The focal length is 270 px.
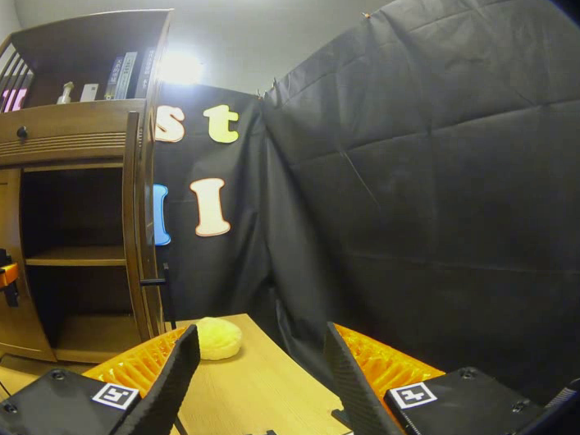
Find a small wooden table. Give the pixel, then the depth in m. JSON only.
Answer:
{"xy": [244, 400], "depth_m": 0.481}

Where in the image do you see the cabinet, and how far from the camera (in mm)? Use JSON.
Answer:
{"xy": [64, 137], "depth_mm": 368}

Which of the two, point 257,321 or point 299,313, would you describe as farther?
point 257,321

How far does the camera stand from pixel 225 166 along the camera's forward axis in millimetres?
1349

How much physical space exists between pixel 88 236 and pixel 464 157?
1073 millimetres

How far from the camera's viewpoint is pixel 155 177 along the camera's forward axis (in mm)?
1158

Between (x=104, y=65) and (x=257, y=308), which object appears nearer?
(x=104, y=65)

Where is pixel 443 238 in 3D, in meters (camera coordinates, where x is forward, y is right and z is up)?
(0.521, 0.345, -0.052)

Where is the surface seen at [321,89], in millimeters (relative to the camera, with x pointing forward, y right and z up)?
(942, 140, 576)

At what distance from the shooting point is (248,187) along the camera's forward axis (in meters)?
1.397

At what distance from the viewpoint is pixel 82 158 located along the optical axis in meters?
0.392

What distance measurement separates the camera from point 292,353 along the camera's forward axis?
1091 mm

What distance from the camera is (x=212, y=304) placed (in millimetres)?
1272

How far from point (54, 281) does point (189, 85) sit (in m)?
1.327

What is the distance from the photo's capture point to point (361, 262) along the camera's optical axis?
0.760 metres

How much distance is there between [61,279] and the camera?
2.096 feet

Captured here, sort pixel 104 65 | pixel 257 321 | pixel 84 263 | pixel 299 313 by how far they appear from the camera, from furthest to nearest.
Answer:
1. pixel 257 321
2. pixel 299 313
3. pixel 104 65
4. pixel 84 263

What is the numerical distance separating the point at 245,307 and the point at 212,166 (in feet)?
2.890

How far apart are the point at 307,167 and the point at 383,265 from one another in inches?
21.33
